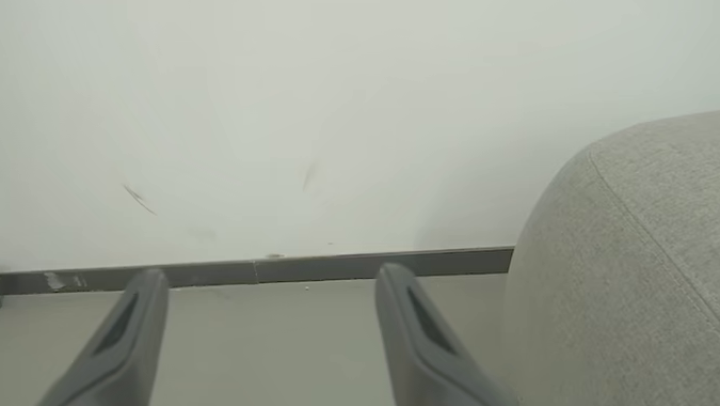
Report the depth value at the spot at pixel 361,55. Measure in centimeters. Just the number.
71.4
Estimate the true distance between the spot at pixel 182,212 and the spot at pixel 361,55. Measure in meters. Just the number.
0.346
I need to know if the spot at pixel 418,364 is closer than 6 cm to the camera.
no
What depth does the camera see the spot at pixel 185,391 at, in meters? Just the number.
0.687
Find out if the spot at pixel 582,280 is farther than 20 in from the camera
no
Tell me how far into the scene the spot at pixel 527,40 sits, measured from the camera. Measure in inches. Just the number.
28.0
